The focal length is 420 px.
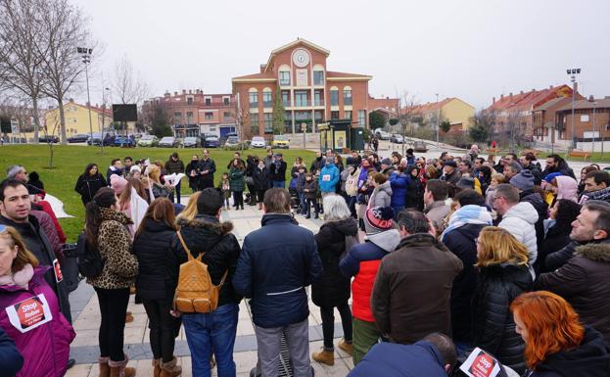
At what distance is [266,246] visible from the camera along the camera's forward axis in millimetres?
3363

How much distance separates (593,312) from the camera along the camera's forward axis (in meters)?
2.88

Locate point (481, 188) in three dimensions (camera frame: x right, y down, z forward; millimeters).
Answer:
(3829, 0, 9133)

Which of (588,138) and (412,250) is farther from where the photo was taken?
(588,138)

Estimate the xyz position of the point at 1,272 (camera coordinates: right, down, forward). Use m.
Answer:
(-1.81, 0.50, 2.51)

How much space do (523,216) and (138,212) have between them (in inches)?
188

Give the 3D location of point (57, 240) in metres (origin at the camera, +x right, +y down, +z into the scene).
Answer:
(-2.55, 0.53, 4.33)

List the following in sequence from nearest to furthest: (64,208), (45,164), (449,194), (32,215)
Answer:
(32,215), (449,194), (64,208), (45,164)

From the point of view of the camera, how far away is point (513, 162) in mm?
8695

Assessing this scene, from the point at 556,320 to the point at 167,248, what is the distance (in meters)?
3.03

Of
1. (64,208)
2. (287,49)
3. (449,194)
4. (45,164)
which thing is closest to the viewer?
(449,194)

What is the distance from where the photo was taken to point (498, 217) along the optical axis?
5301 millimetres

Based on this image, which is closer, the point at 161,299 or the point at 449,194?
the point at 161,299

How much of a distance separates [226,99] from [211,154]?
50034mm

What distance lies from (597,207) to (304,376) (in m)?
2.81

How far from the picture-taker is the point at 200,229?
340cm

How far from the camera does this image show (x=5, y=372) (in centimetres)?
203

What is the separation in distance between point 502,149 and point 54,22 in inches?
1643

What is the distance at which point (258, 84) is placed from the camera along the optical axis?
186 ft

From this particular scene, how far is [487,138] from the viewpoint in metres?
48.4

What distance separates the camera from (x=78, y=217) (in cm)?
1144

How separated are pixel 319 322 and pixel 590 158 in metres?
35.4

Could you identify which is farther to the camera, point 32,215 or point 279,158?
point 279,158
